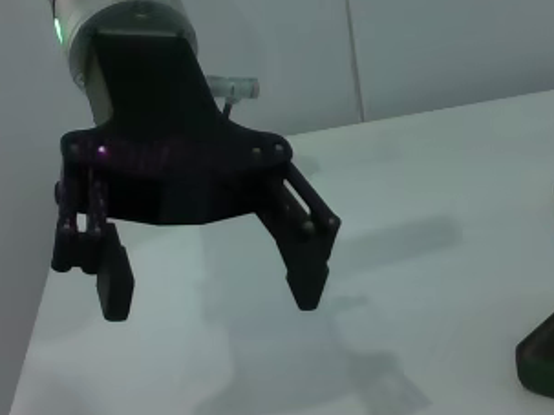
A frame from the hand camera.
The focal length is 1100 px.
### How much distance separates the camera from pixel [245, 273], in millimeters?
That's 583 millimeters.

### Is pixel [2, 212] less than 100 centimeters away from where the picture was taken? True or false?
true

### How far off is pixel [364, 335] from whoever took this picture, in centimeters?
That's 50.9 centimeters.

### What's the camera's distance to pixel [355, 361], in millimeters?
Somewhere near 489 millimeters.

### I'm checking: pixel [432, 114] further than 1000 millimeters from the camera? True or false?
false

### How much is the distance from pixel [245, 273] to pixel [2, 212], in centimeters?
Straight line: 25.7 centimeters.

